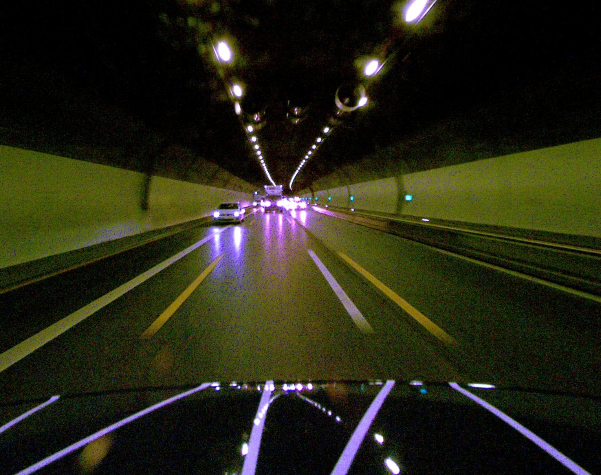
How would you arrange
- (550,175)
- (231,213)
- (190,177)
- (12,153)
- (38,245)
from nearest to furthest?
(12,153) → (38,245) → (550,175) → (231,213) → (190,177)

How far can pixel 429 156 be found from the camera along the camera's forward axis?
22.7m

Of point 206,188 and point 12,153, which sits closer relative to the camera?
point 12,153

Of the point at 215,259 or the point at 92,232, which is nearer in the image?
the point at 215,259

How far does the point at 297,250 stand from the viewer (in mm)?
10571

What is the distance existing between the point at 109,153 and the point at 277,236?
23.8 feet

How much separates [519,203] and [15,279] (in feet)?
56.7

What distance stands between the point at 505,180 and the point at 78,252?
17244 mm

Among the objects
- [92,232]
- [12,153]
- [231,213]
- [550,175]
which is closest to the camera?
[12,153]

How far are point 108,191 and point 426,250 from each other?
1202cm

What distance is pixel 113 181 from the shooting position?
14079 mm

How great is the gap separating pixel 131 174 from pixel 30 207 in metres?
6.63

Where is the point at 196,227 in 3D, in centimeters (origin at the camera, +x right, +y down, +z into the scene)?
(-655, -67, 2169)

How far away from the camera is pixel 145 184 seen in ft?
57.5

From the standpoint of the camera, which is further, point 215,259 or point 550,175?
point 550,175

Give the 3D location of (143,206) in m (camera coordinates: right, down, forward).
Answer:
(-8.12, -1.62, 17.68)

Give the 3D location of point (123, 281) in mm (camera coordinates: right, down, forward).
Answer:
(-3798, 939, 7451)

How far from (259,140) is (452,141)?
2085 cm

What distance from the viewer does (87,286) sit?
7.11 m

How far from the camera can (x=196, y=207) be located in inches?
1169

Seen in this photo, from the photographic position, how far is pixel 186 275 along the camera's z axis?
8031 millimetres

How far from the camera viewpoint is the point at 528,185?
48.8 feet

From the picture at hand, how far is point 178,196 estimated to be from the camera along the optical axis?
24017mm
